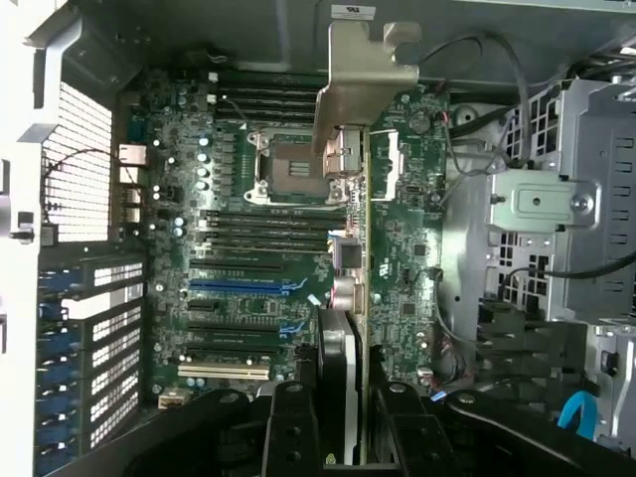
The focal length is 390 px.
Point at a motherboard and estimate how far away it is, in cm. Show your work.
Position in the image: (245, 219)
Opposite edges: (146, 238), (439, 245)
Span in the image = √((439 - 146)² + (245 - 238)²) = 293 px
Real span ≈ 28.6 cm
Depth = focal length × real span / span in the image = 390 × 28.6 / 293 = 38.1 cm
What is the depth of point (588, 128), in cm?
31.1
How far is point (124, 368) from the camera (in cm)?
33.9
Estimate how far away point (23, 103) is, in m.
0.240
